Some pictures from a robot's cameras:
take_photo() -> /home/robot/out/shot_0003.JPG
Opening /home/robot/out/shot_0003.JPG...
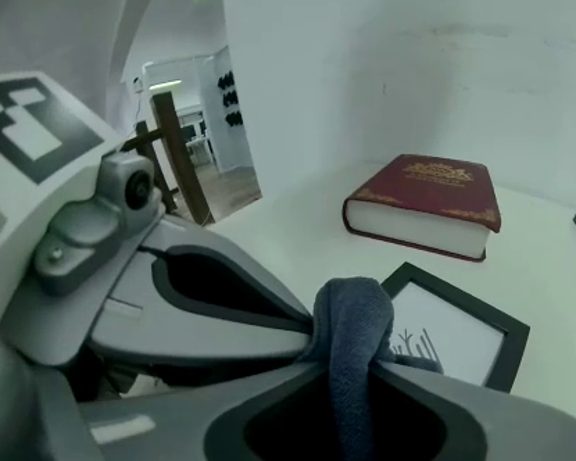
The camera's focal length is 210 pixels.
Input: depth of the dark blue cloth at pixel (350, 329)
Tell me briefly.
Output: Roughly 3.6 inches.
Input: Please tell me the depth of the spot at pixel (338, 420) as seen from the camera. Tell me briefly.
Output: Approximately 2.8 inches.
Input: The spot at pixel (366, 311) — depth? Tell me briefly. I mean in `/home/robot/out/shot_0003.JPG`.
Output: 3.8 inches or so.
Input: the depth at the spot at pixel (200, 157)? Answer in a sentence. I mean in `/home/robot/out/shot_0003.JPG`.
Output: It's 201.9 inches away.
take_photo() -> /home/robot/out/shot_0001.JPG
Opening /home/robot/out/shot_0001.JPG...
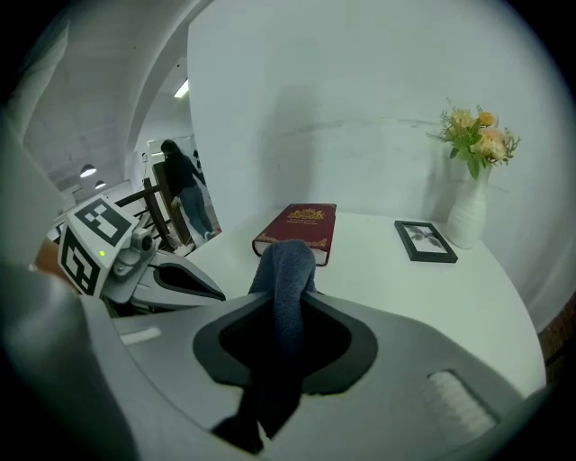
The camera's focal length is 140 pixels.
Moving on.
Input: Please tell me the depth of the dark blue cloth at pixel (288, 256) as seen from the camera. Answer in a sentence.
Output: It's roughly 4.4 inches from the lens.
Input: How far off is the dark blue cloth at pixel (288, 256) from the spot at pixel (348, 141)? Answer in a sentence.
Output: They're about 15.8 inches apart.
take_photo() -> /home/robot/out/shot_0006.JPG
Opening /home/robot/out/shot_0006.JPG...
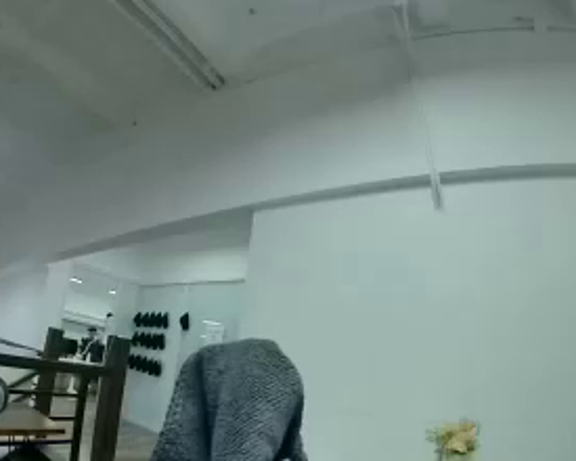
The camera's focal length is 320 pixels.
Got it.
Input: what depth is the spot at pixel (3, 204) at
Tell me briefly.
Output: 172.1 inches.
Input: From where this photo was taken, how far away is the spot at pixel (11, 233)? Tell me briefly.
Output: 167.5 inches or so.
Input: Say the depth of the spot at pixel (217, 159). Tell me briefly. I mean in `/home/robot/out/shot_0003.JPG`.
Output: Maybe 178.5 inches.
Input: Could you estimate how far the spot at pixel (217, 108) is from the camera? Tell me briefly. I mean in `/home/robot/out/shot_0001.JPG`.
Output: 18.4 inches, roughly.
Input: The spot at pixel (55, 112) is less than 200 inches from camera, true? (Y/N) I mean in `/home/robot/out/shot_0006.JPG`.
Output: Y
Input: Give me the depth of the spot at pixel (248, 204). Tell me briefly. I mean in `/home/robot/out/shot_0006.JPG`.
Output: Somewhere near 75.7 inches.
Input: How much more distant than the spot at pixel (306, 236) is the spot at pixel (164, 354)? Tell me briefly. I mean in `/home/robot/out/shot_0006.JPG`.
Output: Just about 98.4 inches.
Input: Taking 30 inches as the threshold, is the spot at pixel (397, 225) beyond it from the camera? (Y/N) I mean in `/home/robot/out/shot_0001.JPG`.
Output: N
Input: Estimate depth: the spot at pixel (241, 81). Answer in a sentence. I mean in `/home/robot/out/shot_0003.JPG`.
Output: The depth is 26.5 inches.
